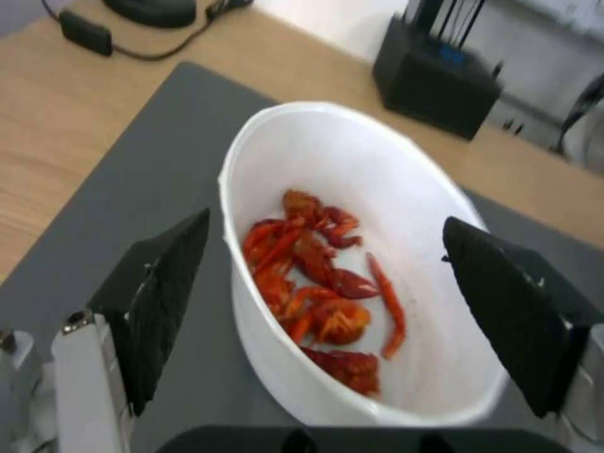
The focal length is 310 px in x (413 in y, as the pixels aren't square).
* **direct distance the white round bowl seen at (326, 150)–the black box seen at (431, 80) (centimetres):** 33
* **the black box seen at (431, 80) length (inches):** 9
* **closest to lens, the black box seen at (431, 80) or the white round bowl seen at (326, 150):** white round bowl
